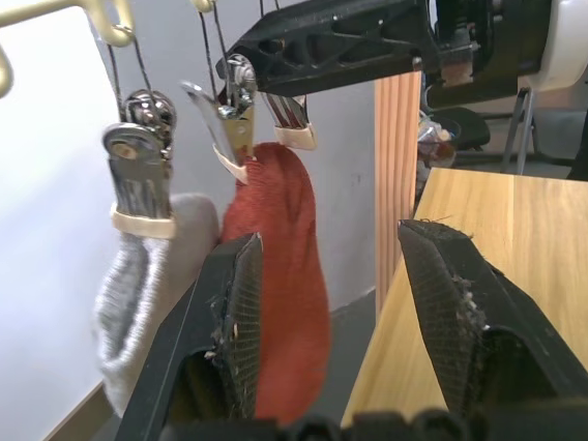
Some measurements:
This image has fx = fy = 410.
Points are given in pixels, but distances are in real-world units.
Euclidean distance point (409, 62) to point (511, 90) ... 0.036 metres.
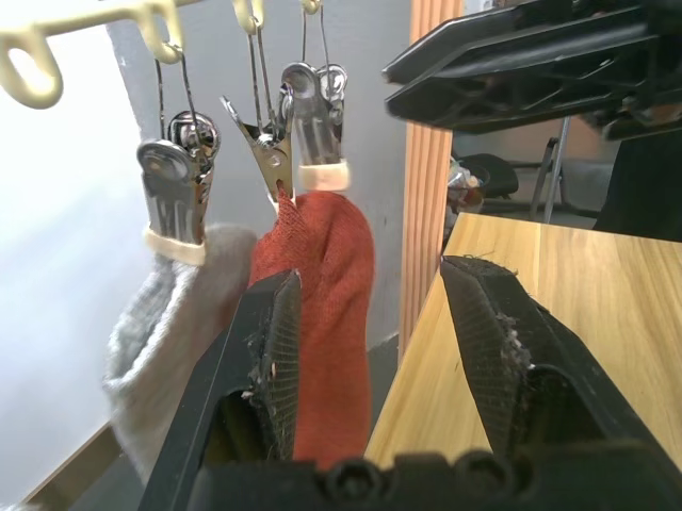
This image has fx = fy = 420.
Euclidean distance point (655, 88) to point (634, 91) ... 0.005 metres.
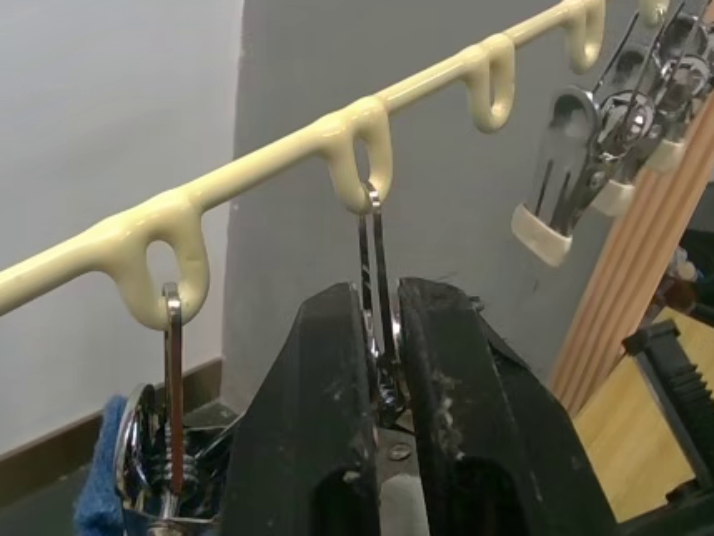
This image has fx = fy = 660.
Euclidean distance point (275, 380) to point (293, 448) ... 0.012 metres.
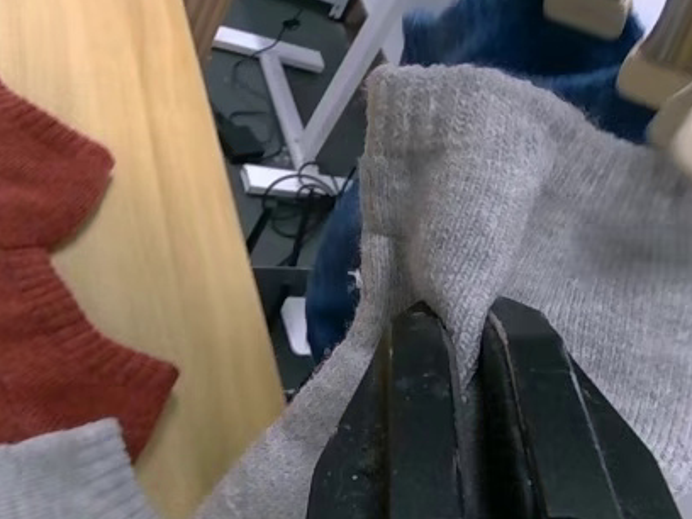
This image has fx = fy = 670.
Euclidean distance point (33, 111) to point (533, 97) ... 0.250 metres.
